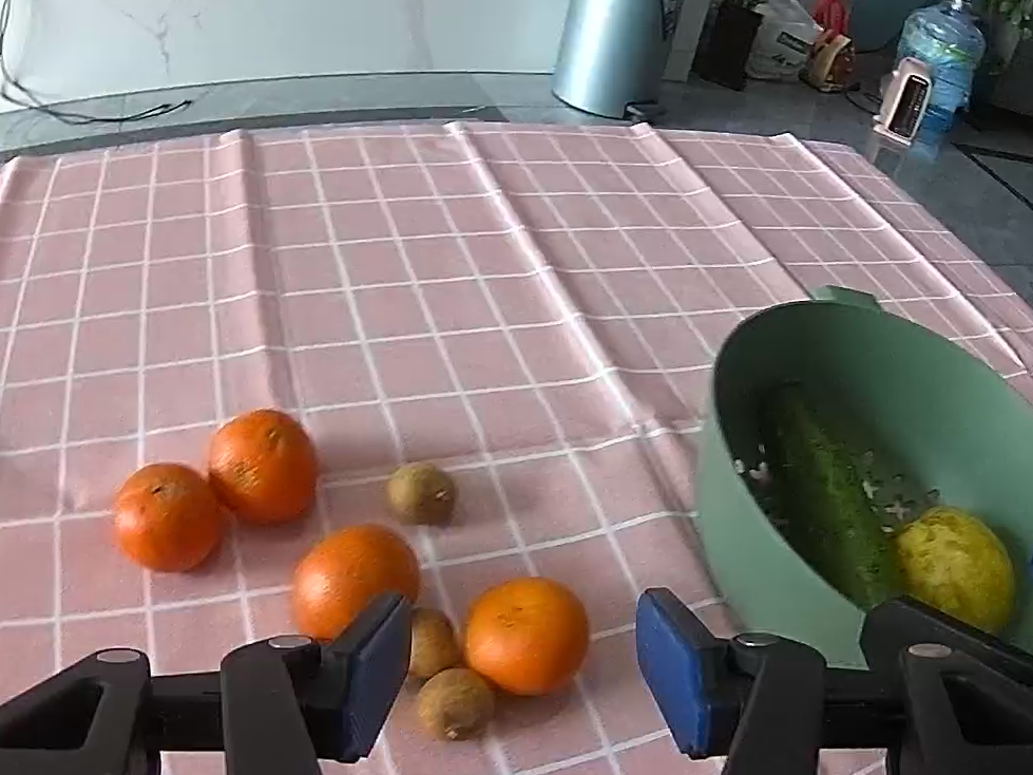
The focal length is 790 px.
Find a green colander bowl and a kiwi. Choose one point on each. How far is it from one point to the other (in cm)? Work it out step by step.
Green colander bowl: pixel (961, 428), depth ≈ 35.9 cm
Kiwi: pixel (420, 494), depth ≈ 31.1 cm
Gap in the image plane ≈ 26.7 cm
Depth gap = 35.9 - 31.1 = 4.8 cm
Total distance = √(gap in the image plane² + depth gap²) = √(26.7² + 4.8²) = 27.1 cm
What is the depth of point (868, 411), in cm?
38.2
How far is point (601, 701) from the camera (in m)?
0.28
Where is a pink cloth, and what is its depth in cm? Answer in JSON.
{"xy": [306, 307], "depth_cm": 41.2}
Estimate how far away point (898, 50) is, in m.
2.16
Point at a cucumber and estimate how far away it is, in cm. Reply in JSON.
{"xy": [824, 492], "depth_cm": 31.2}
